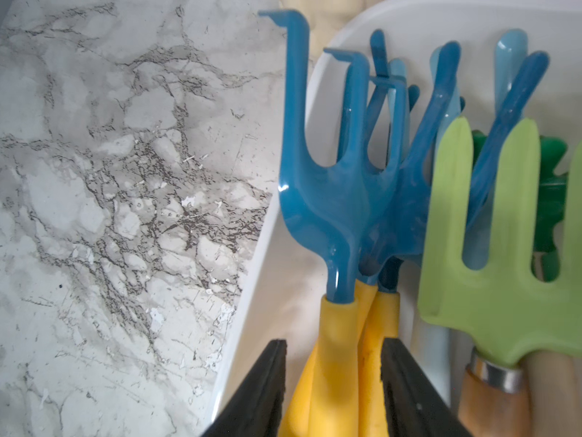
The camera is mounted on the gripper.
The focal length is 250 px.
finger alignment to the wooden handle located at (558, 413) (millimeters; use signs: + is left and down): -89, 18
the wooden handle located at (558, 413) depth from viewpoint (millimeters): 95
